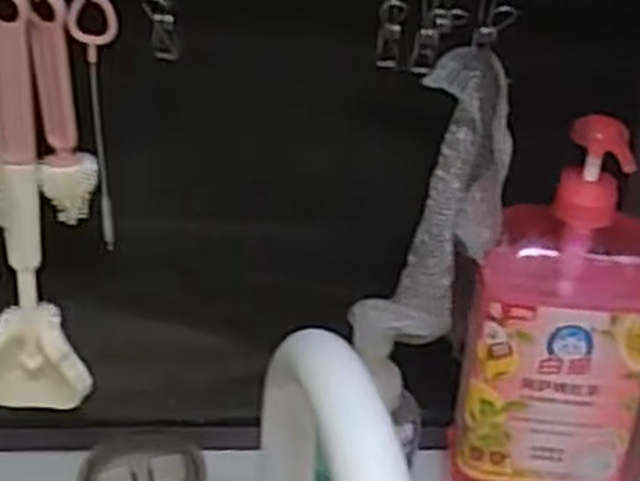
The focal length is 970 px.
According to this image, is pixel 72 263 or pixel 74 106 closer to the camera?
pixel 74 106

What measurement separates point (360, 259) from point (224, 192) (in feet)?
0.359

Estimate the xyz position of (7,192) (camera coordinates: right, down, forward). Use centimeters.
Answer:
(-17.3, -2.7, 54.7)

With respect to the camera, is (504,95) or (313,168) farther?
(313,168)

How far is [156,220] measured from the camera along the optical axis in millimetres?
708

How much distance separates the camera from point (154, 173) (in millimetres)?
695

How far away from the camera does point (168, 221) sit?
0.710 meters

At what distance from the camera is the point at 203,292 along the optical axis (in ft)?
2.382

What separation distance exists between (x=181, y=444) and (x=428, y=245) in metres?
0.243

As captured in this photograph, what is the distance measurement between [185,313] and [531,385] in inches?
10.71

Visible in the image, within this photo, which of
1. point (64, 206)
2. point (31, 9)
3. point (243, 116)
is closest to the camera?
point (31, 9)

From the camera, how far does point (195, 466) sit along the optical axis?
676 millimetres

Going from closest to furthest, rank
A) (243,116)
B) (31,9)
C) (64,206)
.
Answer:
(31,9) < (64,206) < (243,116)

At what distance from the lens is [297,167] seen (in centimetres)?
69.0

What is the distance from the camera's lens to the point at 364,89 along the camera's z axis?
2.150 ft

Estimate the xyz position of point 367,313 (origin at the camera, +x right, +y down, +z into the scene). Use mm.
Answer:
(30, 46, 614)

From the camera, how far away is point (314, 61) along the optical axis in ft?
2.150

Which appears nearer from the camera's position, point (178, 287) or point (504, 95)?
point (504, 95)

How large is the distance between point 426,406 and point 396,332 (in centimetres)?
9.8

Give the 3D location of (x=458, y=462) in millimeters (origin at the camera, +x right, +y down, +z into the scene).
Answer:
(93, 148, 645)

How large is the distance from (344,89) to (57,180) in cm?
20.5

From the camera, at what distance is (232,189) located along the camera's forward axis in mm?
701

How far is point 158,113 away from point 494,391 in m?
0.298
